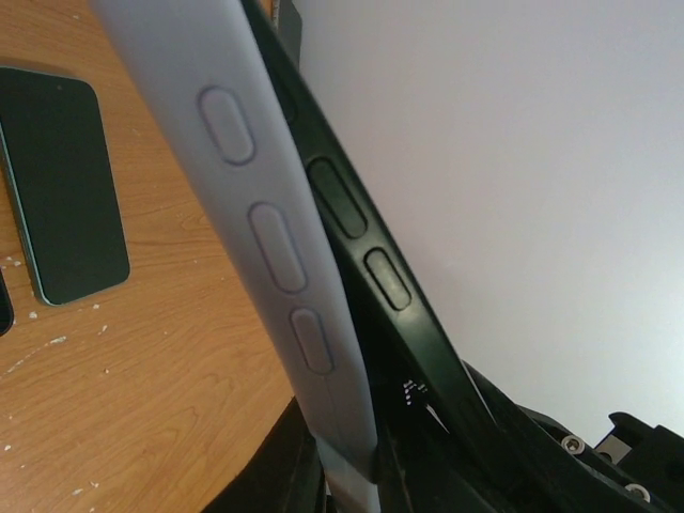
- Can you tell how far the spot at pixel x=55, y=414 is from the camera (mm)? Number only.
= 271
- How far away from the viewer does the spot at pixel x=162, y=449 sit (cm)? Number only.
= 35.9
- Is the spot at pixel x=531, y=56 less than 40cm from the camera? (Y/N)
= N.
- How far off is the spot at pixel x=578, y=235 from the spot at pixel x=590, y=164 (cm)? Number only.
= 10.5
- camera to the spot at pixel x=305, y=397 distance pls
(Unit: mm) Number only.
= 67
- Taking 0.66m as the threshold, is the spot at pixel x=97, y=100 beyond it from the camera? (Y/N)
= N.
